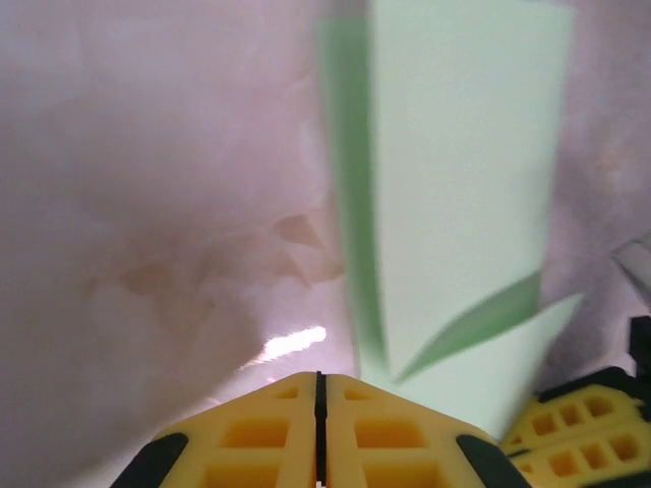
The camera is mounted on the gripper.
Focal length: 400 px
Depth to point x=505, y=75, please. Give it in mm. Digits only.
137
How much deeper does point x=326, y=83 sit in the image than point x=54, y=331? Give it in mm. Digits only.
23
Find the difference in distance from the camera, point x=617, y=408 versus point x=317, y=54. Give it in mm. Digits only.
67
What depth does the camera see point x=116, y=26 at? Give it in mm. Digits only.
73
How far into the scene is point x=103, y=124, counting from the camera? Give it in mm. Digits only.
74
